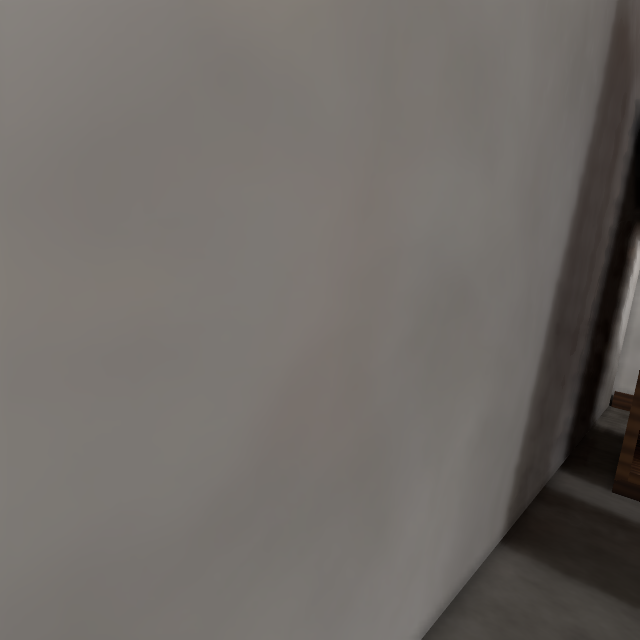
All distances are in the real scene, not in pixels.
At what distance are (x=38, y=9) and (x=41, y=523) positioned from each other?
187mm

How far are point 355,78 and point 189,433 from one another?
0.238m

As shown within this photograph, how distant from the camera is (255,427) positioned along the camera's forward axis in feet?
0.973

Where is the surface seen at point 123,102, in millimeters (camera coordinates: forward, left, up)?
(191, 76, 85)

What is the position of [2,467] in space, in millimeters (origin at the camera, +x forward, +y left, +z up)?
(180, 116, -54)

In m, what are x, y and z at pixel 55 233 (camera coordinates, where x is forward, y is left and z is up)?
(0.180, 0.097, 0.032)

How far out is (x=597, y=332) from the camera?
1.991 meters

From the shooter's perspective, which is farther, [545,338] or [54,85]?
[545,338]

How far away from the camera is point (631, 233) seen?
8.180 ft

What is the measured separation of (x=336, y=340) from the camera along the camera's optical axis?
0.354m

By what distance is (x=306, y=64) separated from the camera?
27.3 centimetres

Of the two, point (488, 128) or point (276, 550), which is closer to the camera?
point (276, 550)

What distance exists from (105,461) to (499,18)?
534mm

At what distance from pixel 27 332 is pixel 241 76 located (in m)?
0.151

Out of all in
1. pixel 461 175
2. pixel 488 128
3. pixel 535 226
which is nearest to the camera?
pixel 461 175

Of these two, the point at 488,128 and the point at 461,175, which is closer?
the point at 461,175

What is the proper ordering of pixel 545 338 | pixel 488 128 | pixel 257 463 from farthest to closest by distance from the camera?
1. pixel 545 338
2. pixel 488 128
3. pixel 257 463

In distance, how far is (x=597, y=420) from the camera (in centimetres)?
306.5

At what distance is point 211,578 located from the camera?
0.289 m

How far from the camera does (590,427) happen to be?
8.878 feet

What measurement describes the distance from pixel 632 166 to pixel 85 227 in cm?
220.2

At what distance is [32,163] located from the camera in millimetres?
169
